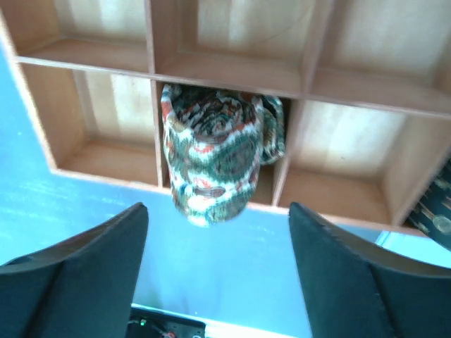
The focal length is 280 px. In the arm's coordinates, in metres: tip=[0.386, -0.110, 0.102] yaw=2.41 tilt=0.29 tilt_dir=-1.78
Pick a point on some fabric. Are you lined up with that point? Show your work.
Fabric: pixel (223, 133)
Where the gripper would land: (222, 193)
Error right in the image ~ -0.001 m
Error up in the image ~ 0.035 m
Image right, in the arm's axes = (cos(yaw), sin(yaw)) = (cos(2.41), sin(2.41)) = (-0.744, 0.668)
Image up, in the arm's axes = (-sin(yaw), cos(yaw)) = (-0.668, -0.744)
Move = error right * image right + error up * image up = -0.001 * (-0.744, 0.668) + 0.035 * (-0.668, -0.744) = (-0.023, -0.027) m
Goal = tip + move = (0.386, -0.110) + (-0.023, -0.027) = (0.363, -0.137) m
Length of the move = sqrt((-0.023)**2 + (-0.027)**2) = 0.035 m
Lined up (within 0.02 m)? 0.035 >= 0.02, so no
